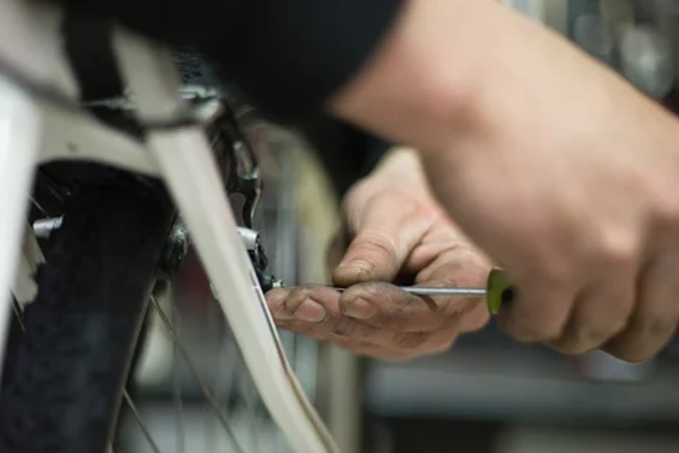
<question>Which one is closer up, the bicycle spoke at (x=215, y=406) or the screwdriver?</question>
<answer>the screwdriver</answer>
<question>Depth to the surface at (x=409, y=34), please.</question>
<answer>44.6 cm</answer>
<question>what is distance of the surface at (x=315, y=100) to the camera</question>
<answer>44.2 cm</answer>
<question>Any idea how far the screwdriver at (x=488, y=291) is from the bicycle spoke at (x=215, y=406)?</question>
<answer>19.5 cm</answer>
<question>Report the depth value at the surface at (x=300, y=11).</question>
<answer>43.1 cm</answer>
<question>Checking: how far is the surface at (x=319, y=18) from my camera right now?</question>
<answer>43.3 cm</answer>
